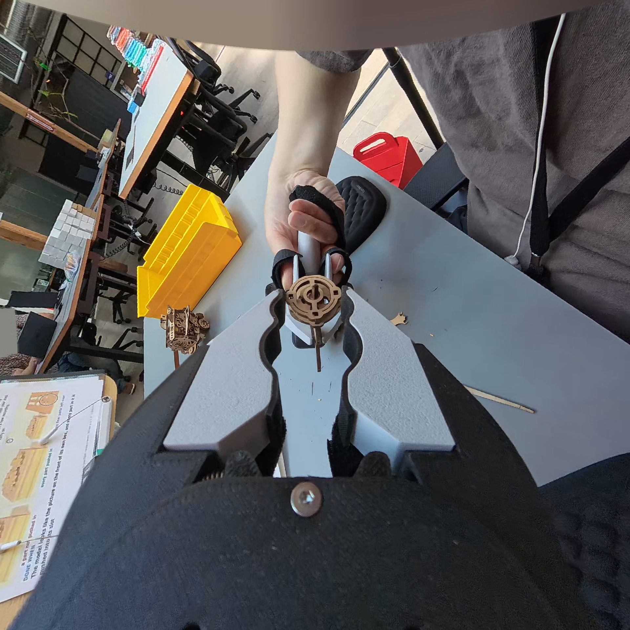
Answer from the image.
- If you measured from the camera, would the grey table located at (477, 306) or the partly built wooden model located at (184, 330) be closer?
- the grey table
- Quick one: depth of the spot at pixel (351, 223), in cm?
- 38.5 centimeters
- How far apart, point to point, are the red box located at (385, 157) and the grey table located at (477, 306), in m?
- 1.120 meters
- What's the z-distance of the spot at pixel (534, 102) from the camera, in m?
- 0.157 meters
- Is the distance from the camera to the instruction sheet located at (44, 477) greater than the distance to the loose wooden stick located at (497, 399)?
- yes
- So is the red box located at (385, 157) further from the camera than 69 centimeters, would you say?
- yes
